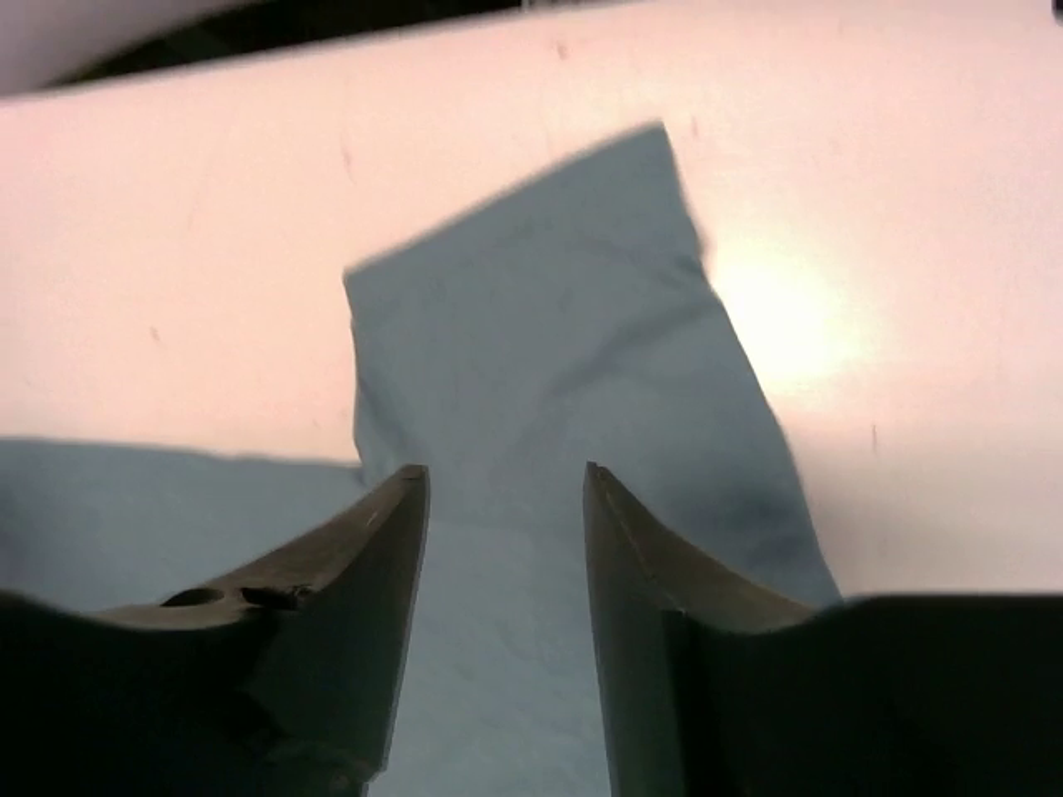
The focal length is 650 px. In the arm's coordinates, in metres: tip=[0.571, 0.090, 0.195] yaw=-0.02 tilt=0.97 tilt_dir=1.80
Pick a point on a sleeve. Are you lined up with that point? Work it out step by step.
Sleeve: pixel (548, 332)
Going straight down, the gripper lands at: (641, 456)
Error right in the picture ≈ -0.046 m
Error up in the picture ≈ 0.061 m
Picture right, in the arm's axes = (cos(yaw), sin(yaw)) = (cos(-0.02), sin(-0.02)) = (1.000, -0.020)
Picture up, in the arm's axes = (-sin(yaw), cos(yaw)) = (0.020, 1.000)
Move = error right × picture right + error up × picture up = -0.046 × (1.000, -0.020) + 0.061 × (0.020, 1.000) = (-0.045, 0.062) m
New position = tip + move = (0.571, 0.090) + (-0.045, 0.062) = (0.526, 0.152) m
Length of the move = √((-0.045)² + 0.062²) = 0.077 m
Lined up (within 0.02 m)? 0.077 ≥ 0.02, so no
